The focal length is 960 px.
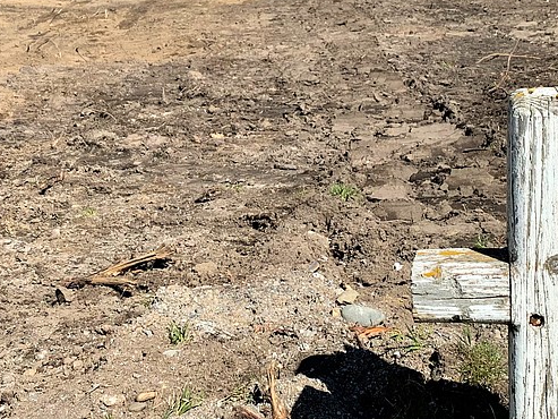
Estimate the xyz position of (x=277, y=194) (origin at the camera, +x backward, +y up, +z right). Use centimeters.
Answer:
(-640, 10, -1)

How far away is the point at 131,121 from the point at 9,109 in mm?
1664

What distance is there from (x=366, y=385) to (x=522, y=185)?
4.88 ft

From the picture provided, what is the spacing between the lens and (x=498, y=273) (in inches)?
104

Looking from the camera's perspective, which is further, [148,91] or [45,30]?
[45,30]

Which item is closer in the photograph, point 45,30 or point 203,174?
point 203,174

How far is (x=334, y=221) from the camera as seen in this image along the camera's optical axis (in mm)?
5679

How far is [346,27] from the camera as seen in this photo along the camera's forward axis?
1500cm

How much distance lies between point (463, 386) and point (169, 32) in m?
13.1

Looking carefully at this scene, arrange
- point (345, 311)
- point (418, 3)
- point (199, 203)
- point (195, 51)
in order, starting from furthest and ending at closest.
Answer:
point (418, 3)
point (195, 51)
point (199, 203)
point (345, 311)

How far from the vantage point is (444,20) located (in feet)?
48.2

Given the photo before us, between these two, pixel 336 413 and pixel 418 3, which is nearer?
pixel 336 413

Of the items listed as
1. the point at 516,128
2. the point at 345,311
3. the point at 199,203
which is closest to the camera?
the point at 516,128

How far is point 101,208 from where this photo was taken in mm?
6268

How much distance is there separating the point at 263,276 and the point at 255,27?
11546 mm

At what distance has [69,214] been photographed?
20.2ft

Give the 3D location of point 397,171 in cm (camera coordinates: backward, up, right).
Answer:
(-681, 27, 84)

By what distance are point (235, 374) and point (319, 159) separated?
3.60 metres

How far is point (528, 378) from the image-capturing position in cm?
272

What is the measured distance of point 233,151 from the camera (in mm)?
7824

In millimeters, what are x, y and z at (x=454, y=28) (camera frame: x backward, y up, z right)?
(-13906, 2626, 2545)

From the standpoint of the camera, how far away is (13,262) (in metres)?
5.35

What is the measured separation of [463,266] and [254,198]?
3729mm
